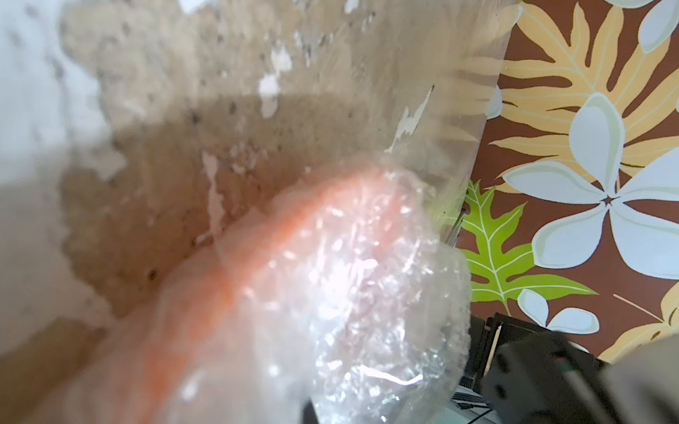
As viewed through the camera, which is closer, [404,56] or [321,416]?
[321,416]

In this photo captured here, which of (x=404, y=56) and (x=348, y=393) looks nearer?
(x=348, y=393)

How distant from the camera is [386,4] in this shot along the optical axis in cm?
10.6

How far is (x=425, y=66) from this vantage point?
0.539 ft

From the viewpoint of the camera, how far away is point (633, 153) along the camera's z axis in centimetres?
54.0

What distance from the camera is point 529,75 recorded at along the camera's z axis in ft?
1.830

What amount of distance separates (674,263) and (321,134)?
0.666m

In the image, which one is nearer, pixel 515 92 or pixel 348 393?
pixel 348 393

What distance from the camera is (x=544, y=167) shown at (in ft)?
1.900

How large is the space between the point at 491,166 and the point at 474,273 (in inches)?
7.35

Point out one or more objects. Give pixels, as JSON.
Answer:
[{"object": "crumpled clear bubble wrap", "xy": [369, 291]}]

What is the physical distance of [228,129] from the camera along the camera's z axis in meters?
0.059

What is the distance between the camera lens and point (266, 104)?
0.066 metres

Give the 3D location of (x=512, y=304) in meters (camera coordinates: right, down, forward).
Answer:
(0.298, 0.154, 0.651)

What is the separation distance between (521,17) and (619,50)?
0.427 ft

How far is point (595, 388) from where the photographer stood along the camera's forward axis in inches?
5.79

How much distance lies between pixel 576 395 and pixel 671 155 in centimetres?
53.7

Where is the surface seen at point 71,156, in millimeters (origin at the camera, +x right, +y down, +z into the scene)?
(-33, -7, 36)
